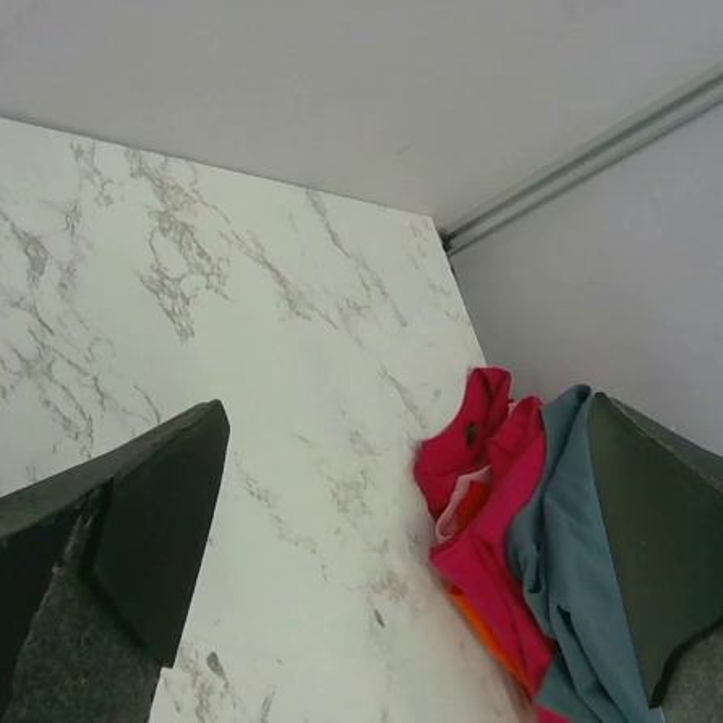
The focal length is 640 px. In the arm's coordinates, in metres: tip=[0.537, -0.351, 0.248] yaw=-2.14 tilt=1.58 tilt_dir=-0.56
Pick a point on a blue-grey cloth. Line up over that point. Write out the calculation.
Blue-grey cloth: pixel (558, 556)
Where the gripper would land: (6, 613)
Offset right in the image ≈ 0.301 m
Offset up in the image ≈ 0.087 m
Image right, in the arm's axes = (cos(yaw), sin(yaw)) = (cos(-2.14), sin(-2.14)) = (-0.539, -0.842)
Image up, in the arm's axes = (-sin(yaw), cos(yaw)) = (0.842, -0.539)
Move = offset right * image right + offset up * image up = 0.301 * (-0.539, -0.842) + 0.087 * (0.842, -0.539) = (-0.089, -0.300) m
Target = tip + move = (0.537, -0.351) + (-0.089, -0.300) = (0.448, -0.651) m
Distance to move = sqrt((-0.089)^2 + (-0.300)^2) = 0.313 m
Lined up before moving (within 0.02 m)? 0.313 >= 0.02, so no
